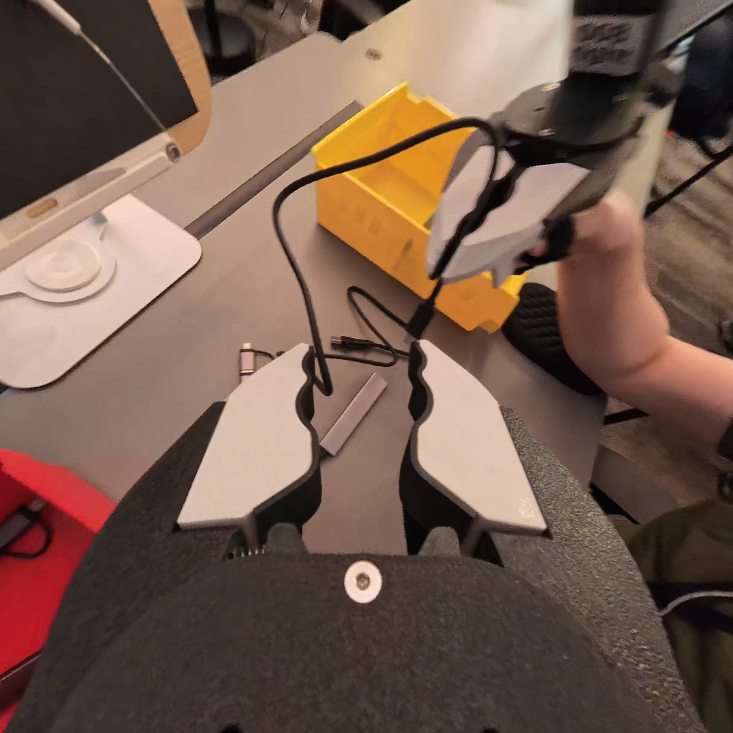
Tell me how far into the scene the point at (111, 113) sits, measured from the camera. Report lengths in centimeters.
The point at (111, 113) sits about 21.2 centimeters away.
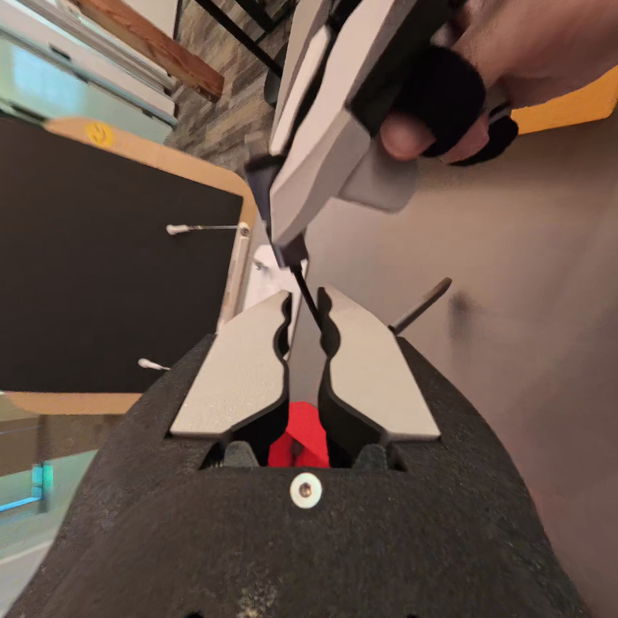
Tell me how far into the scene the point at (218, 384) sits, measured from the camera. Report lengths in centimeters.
The point at (218, 384) sits about 7.5 centimeters away.
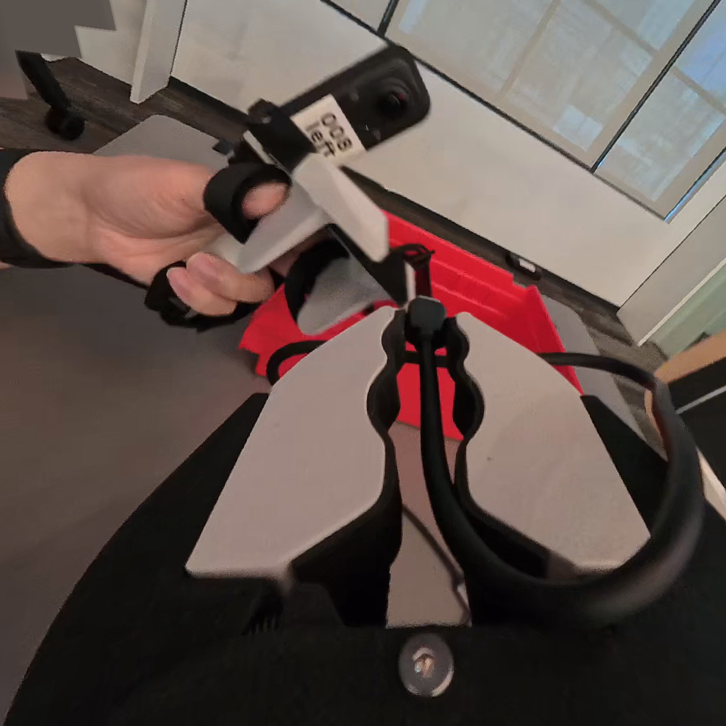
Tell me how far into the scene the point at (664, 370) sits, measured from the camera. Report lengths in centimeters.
The point at (664, 370) sits about 39.8 centimeters away.
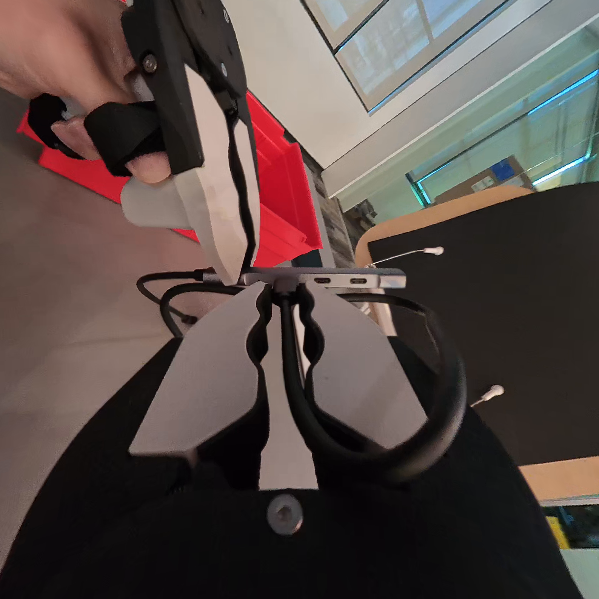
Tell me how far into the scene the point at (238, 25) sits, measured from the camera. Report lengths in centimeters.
The point at (238, 25) sits about 227.9 centimeters away.
